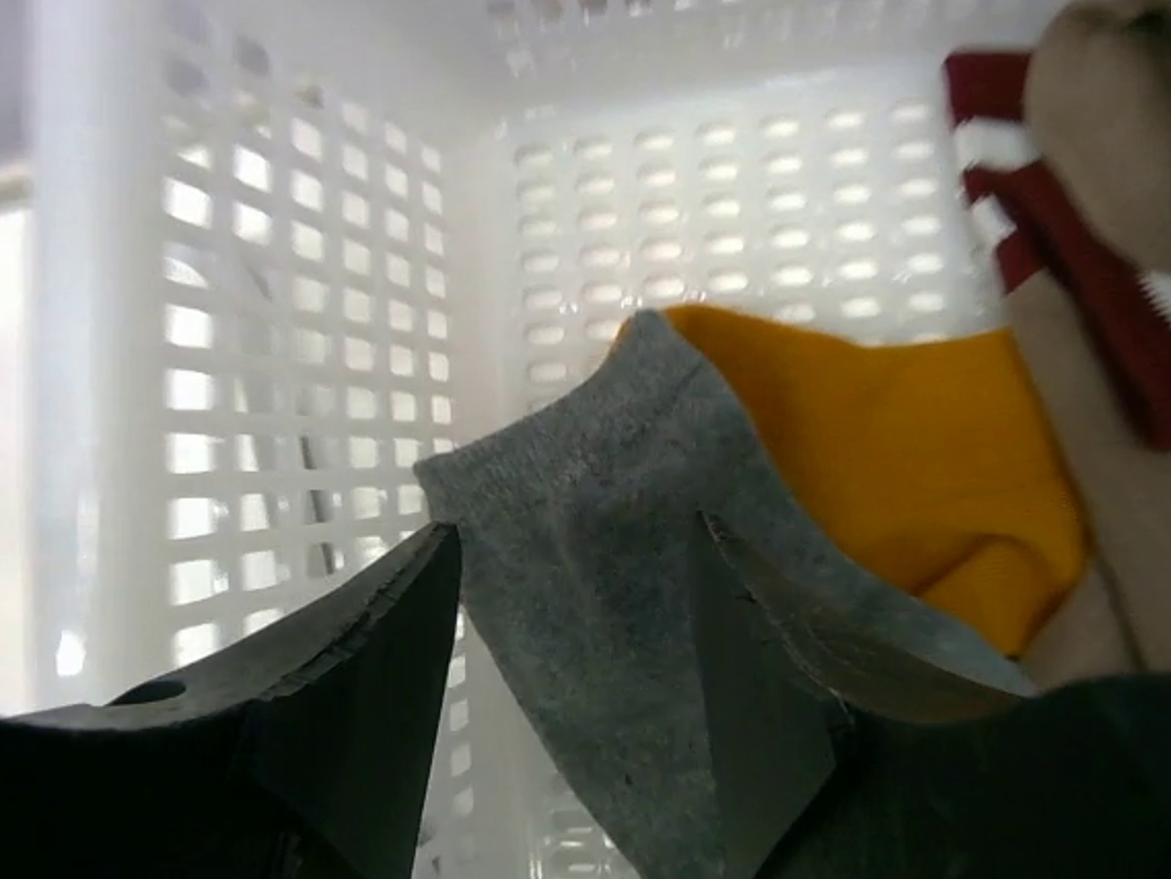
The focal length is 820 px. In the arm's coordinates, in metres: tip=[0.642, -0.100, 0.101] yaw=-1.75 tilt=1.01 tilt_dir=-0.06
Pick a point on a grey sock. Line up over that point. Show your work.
Grey sock: at (577, 505)
Going straight down, the gripper lands at: (595, 534)
Offset right in the picture ≈ -0.004 m
Offset up in the picture ≈ 0.006 m
Picture right, in the arm's axes = (cos(yaw), sin(yaw)) = (cos(-1.75), sin(-1.75)) = (-0.178, -0.984)
Picture up, in the arm's axes = (-sin(yaw), cos(yaw)) = (0.984, -0.178)
Move = offset right · picture right + offset up · picture up = -0.004 · (-0.178, -0.984) + 0.006 · (0.984, -0.178) = (0.007, 0.003) m
Target = tip + move = (0.642, -0.100) + (0.007, 0.003) = (0.649, -0.097) m
Distance to move = √(0.007² + 0.003²) = 0.008 m
Lined up before the move (within 0.02 m)? 0.008 < 0.02, so yes
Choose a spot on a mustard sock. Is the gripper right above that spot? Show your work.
Mustard sock: at (914, 449)
Going straight down, the gripper lands at: (595, 534)
Offset right in the picture ≈ 0.069 m
Offset up in the picture ≈ 0.019 m
Picture right, in the arm's axes = (cos(yaw), sin(yaw)) = (cos(-1.75), sin(-1.75)) = (-0.178, -0.984)
Picture up, in the arm's axes = (-sin(yaw), cos(yaw)) = (0.984, -0.178)
Move = offset right · picture right + offset up · picture up = 0.069 · (-0.178, -0.984) + 0.019 · (0.984, -0.178) = (0.006, -0.071) m
Target = tip + move = (0.642, -0.100) + (0.006, -0.071) = (0.648, -0.171) m
Distance to move = √(0.006² + (-0.071)²) = 0.071 m
Lined up (within 0.02 m)? 0.071 ≥ 0.02, so no
